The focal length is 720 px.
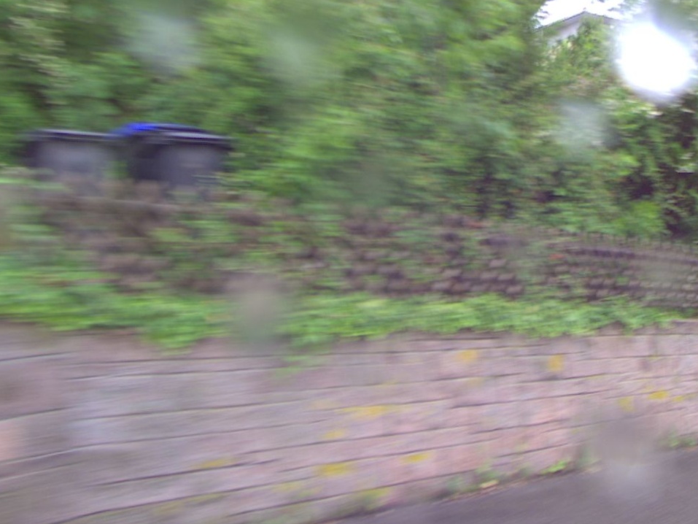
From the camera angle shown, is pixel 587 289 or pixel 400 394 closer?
pixel 400 394

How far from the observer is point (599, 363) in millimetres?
5739

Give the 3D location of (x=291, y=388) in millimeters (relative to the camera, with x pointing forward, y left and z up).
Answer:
(4213, 319, -701)

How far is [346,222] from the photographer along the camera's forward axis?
4.56 meters

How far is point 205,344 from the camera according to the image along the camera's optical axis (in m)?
3.98

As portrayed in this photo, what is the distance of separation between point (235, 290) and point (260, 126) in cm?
100

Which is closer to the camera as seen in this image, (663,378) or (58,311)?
(58,311)

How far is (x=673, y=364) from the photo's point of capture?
6392 mm

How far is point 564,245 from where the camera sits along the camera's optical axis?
560cm

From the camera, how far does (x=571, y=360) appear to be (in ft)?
18.2

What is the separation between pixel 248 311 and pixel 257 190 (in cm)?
68

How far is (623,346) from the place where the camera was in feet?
19.5

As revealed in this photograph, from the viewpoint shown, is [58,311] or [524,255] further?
[524,255]

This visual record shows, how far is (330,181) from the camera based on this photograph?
16.1 feet

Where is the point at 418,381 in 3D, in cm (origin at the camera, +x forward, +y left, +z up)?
(470, -46, -75)

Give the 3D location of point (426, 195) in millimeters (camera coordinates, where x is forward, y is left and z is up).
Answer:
(5264, -568, 461)

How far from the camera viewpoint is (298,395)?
4241mm

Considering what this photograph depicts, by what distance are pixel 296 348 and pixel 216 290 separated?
0.55m

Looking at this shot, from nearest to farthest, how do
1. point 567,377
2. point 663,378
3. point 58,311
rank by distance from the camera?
point 58,311
point 567,377
point 663,378

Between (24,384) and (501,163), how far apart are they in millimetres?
4250

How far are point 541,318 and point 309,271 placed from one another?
77.5 inches

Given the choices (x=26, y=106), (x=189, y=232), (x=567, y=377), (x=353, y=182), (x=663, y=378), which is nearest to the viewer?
(x=189, y=232)

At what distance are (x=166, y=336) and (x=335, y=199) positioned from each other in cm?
144
